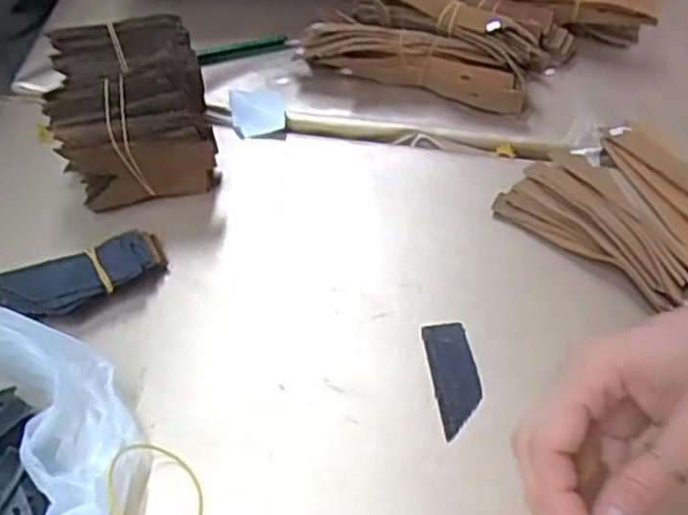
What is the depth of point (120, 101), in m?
0.408
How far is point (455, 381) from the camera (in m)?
0.378
